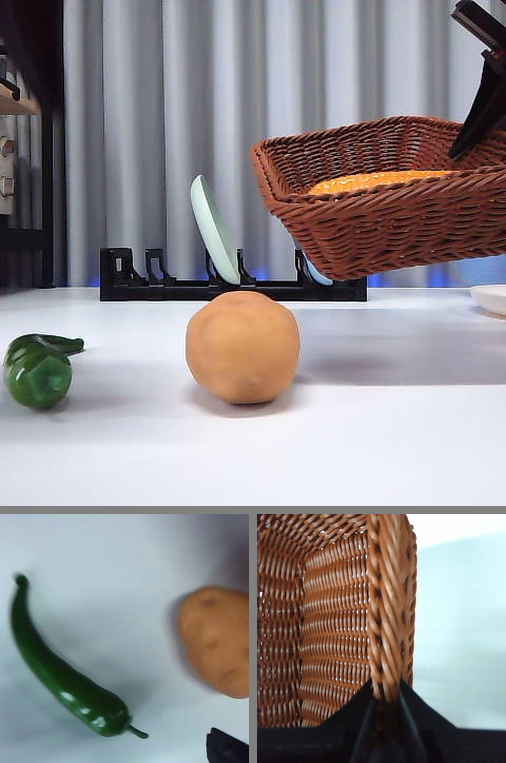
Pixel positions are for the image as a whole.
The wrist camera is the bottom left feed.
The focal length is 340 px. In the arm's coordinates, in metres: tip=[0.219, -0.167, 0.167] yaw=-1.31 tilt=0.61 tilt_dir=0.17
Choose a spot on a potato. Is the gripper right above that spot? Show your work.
Potato: at (228, 641)
Going straight down, the gripper lands at: (81, 750)
Gap right in the picture ≈ 0.101 m
Gap up in the picture ≈ 0.072 m
Picture right, in the arm's axes = (cos(yaw), sin(yaw)) = (cos(-1.31), sin(-1.31)) = (0.258, -0.966)
Picture up, in the arm's axes = (-sin(yaw), cos(yaw)) = (0.966, 0.258)
Move = gap right · picture right + gap up · picture up = 0.101 · (0.258, -0.966) + 0.072 · (0.966, 0.258) = (0.096, -0.079) m
Goal = tip + move = (0.219, -0.167) + (0.096, -0.079) = (0.315, -0.246) m
Length of the move = √(0.096² + (-0.079)²) = 0.124 m
Lined up (within 0.02 m)? 0.124 ≥ 0.02, so no
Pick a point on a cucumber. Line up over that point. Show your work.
Cucumber: at (64, 669)
Going straight down, the gripper lands at: (81, 750)
Gap right in the picture ≈ -0.014 m
Gap up in the picture ≈ 0.056 m
Picture right, in the arm's axes = (cos(yaw), sin(yaw)) = (cos(-1.31), sin(-1.31)) = (0.258, -0.966)
Picture up, in the arm's axes = (-sin(yaw), cos(yaw)) = (0.966, 0.258)
Move = gap right · picture right + gap up · picture up = -0.014 · (0.258, -0.966) + 0.056 · (0.966, 0.258) = (0.050, 0.028) m
Goal = tip + move = (0.219, -0.167) + (0.050, 0.028) = (0.269, -0.139) m
Length of the move = √(0.050² + 0.028²) = 0.057 m
Lined up before moving (within 0.02 m)? 0.057 ≥ 0.02, so no
